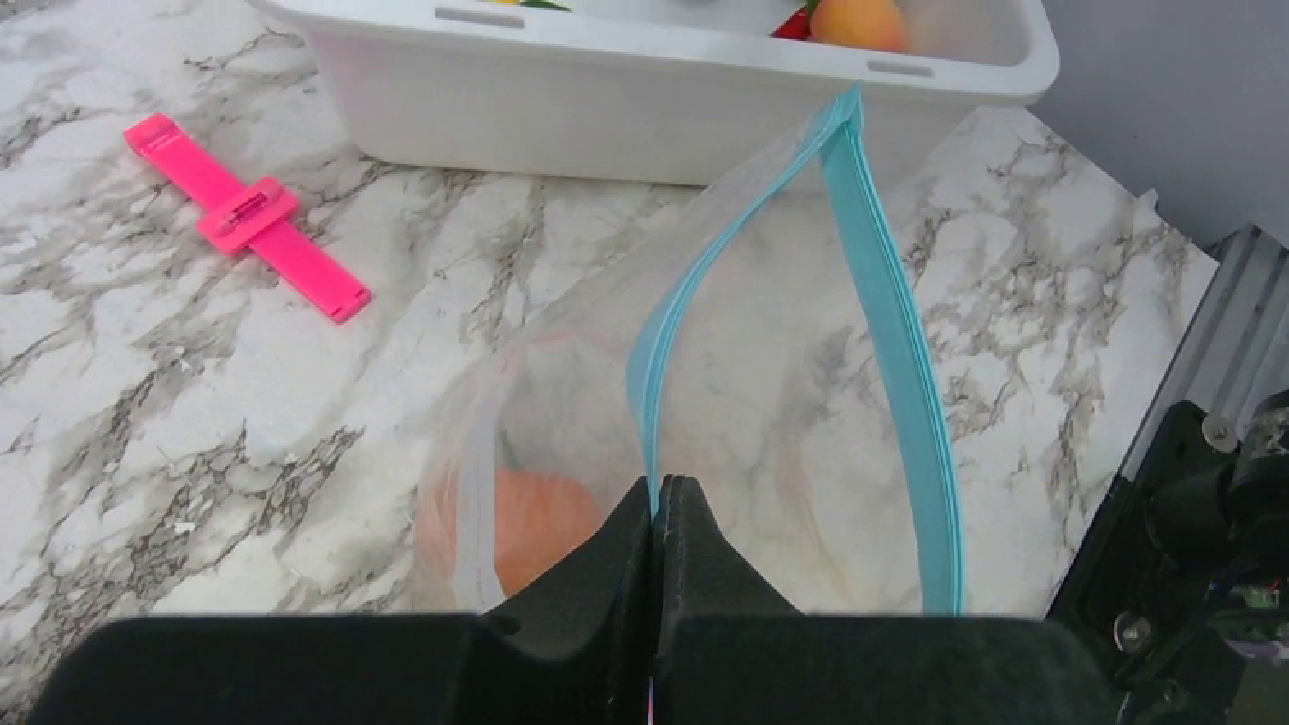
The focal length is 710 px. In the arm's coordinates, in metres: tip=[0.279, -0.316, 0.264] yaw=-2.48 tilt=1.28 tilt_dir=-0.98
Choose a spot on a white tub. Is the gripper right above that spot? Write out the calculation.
White tub: at (630, 89)
Where the gripper would land: (564, 616)
Error right in the image: about 0.007 m
Error up in the image: about 0.250 m
Image right, in the arm's axes = (cos(yaw), sin(yaw)) = (cos(-2.48), sin(-2.48)) = (-0.789, -0.614)
Image up, in the arm's axes = (-sin(yaw), cos(yaw)) = (0.614, -0.789)
Move = error right * image right + error up * image up = 0.007 * (-0.789, -0.614) + 0.250 * (0.614, -0.789) = (0.148, -0.202) m
Goal = tip + move = (0.279, -0.316) + (0.148, -0.202) = (0.427, -0.518) m
Length of the move = sqrt(0.148^2 + (-0.202)^2) = 0.250 m
Lined up (within 0.02 m)? 0.250 >= 0.02, so no
